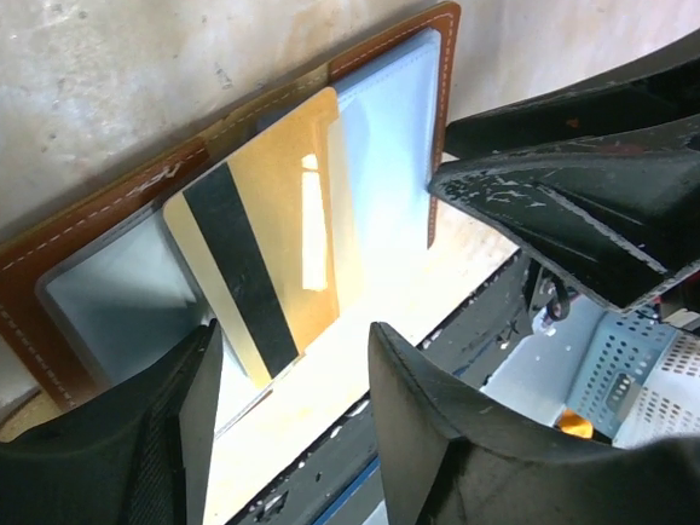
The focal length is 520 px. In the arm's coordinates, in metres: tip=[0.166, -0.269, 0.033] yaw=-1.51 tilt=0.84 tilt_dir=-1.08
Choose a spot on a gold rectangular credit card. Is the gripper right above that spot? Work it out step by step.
Gold rectangular credit card: at (279, 219)
Spot straight below the gripper: (265, 318)
Offset right in the image ≈ 0.004 m
Offset up in the image ≈ 0.032 m
Image right, in the arm's axes = (cos(yaw), sin(yaw)) = (cos(-1.51), sin(-1.51)) = (0.061, -0.998)
Image up, in the arm's axes = (-sin(yaw), cos(yaw)) = (0.998, 0.061)
Move = offset right · image right + offset up · image up = 0.004 · (0.061, -0.998) + 0.032 · (0.998, 0.061) = (0.032, -0.002) m
New position = tip + move = (0.166, -0.269) + (0.032, -0.002) = (0.198, -0.271) m
Distance to move = √(0.032² + (-0.002)²) = 0.032 m
Lined up (within 0.02 m)? 0.032 ≥ 0.02, so no
